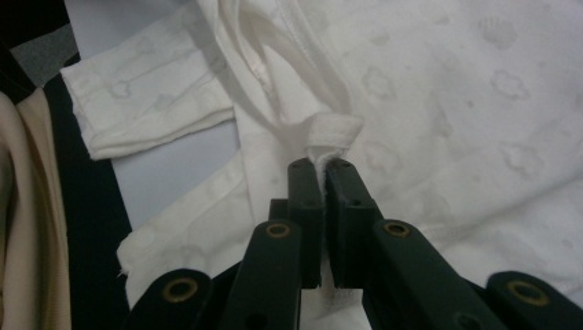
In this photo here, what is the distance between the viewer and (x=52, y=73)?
1171mm

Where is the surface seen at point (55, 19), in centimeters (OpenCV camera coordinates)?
(-85.0, -52.3, 107.3)

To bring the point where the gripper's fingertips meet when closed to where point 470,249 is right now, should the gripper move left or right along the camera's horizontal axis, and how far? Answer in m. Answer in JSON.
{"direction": "right", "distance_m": 0.057}

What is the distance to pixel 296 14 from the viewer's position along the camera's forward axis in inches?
5.88

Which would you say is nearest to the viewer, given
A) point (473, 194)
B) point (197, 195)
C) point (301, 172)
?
point (301, 172)

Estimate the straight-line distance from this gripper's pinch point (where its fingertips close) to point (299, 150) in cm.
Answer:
3.6

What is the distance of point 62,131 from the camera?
27.4 centimetres

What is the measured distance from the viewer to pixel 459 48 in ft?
0.567

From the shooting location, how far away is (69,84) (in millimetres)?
199

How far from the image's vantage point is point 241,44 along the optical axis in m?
0.164

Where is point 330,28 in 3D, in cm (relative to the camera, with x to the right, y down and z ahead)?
(2.4, -8.3, 18.2)

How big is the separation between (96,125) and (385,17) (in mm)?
191

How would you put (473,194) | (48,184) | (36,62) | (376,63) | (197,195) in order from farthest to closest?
(36,62)
(48,184)
(376,63)
(197,195)
(473,194)

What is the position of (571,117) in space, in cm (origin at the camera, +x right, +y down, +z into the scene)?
(14.2, -2.4, 15.0)

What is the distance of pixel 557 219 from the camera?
0.426 feet

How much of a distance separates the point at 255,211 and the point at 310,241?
0.064 metres

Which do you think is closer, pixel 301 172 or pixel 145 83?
pixel 301 172

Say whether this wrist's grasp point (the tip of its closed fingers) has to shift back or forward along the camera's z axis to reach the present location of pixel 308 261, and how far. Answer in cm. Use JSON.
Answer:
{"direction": "back", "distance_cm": 3.6}

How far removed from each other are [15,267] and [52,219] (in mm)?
43

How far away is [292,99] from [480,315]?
121 mm

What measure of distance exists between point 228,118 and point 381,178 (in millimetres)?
93

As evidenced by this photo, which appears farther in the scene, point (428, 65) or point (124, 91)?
point (124, 91)

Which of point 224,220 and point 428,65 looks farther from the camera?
point 428,65

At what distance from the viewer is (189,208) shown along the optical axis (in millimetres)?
148

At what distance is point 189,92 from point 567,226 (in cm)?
20.5

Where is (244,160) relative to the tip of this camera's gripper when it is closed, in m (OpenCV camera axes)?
(-0.032, -0.009, 0.039)

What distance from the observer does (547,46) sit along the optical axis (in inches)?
6.65
